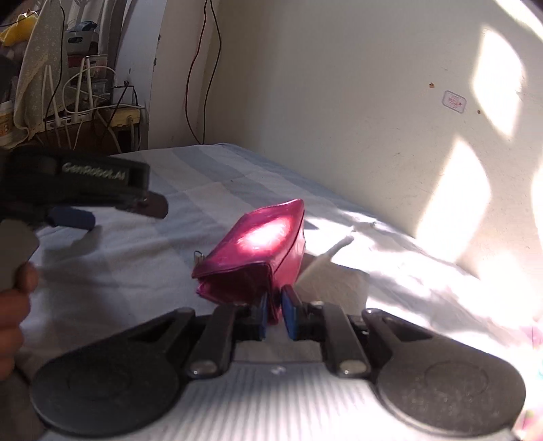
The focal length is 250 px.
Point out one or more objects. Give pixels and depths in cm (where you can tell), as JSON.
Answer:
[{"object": "striped bed sheet", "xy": [210, 190], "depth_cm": 32.2}, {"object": "shiny pink wallet", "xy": [261, 244]}]

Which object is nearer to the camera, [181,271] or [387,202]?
[181,271]

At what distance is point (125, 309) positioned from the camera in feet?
0.478

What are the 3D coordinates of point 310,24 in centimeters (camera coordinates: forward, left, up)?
(33.9, -5.8, 37.7)

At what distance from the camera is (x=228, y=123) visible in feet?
1.787

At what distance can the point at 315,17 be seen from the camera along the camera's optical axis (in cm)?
32.7

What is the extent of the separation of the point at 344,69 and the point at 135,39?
1.977ft

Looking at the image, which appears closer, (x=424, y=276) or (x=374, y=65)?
(x=424, y=276)

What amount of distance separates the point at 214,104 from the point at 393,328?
2.059 feet

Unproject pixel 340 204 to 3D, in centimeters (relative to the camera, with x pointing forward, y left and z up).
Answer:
(38.2, -9.7, 4.5)

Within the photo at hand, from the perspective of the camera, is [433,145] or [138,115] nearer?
[433,145]

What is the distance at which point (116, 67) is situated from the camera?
602 millimetres

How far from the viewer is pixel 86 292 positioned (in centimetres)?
14.4

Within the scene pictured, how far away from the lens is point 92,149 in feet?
1.500

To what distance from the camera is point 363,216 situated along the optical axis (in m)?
0.365

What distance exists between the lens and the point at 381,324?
77mm

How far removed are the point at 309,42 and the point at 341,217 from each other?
320mm

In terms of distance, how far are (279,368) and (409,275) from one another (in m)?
0.250
